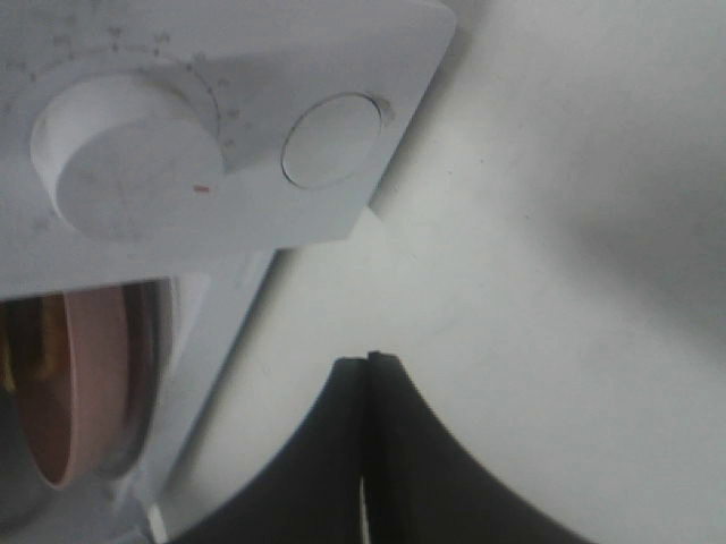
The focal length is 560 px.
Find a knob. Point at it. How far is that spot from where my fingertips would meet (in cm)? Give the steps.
Where the fingertips would meet: pixel (363, 397), depth ≈ 12.0 cm
Knob: pixel (121, 150), depth ≈ 11.6 cm
Forward = object depth - fingertip depth = 11.6 - 12.0 = -0.4 cm
Right of the fingertips ≈ -4.9 cm
Down from the fingertips ≈ -5.2 cm
Total distance = sqrt(forward^2 + right^2 + down^2) = sqrt((-0.4)^2 + (-4.9)^2 + (-5.2)^2) = 7.2 cm
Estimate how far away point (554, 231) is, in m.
0.170
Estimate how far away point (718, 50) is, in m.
0.133
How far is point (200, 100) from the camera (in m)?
0.136
